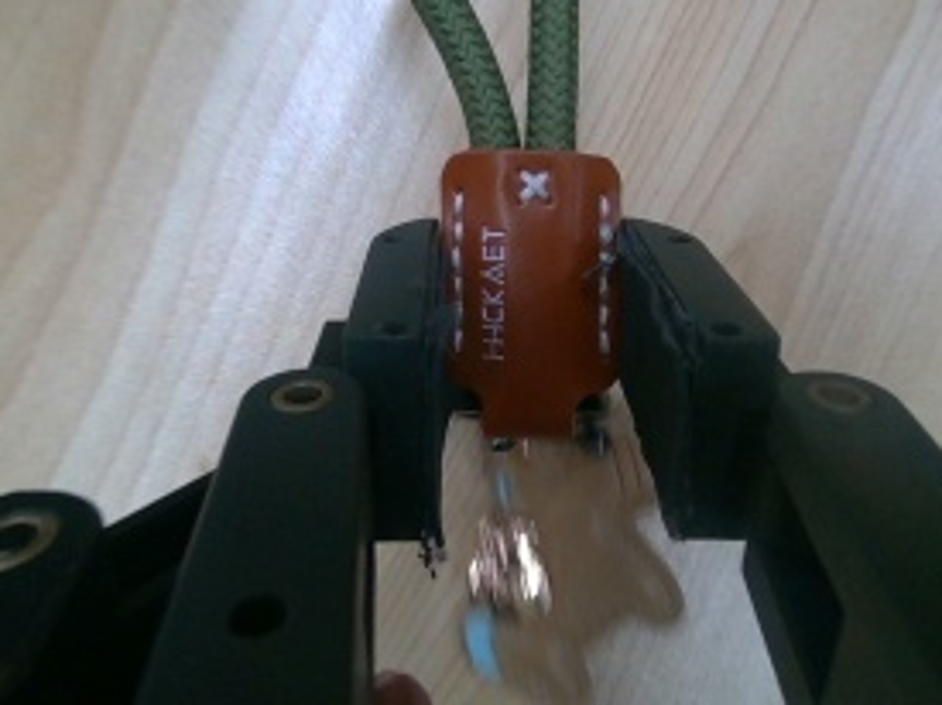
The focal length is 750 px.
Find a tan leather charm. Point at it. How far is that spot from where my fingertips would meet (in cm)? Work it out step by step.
Where the fingertips would meet: pixel (516, 262), depth ≈ 10.8 cm
Tan leather charm: pixel (529, 200), depth ≈ 10.1 cm
Forward = object depth − fingertip depth = 10.1 − 10.8 = -0.7 cm
Right of the fingertips ≈ 0.2 cm
Down from the fingertips ≈ -0.8 cm
Straight-line distance = √(forward² + right² + down²) = √((-0.7)² + 0.2² + (-0.8)²) = 1.1 cm
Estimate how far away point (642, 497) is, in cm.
14.4
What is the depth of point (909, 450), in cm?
6.9
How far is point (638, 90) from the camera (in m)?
0.145
